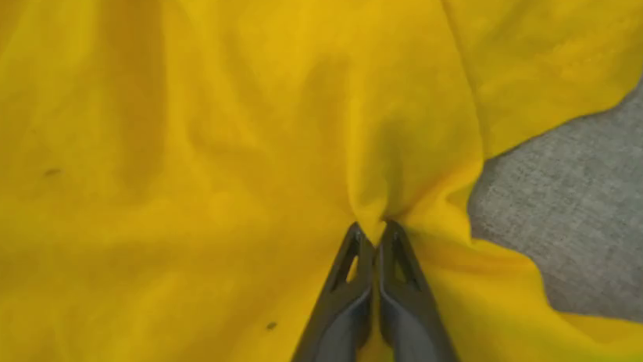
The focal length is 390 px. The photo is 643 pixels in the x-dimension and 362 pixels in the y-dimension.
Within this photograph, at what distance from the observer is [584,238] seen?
85 millimetres

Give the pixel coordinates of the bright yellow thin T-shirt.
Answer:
(191, 98)

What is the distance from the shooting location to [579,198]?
8.6 cm

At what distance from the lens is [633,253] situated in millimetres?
81

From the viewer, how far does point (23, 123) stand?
137 mm

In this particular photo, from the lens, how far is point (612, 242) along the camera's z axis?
8.3cm
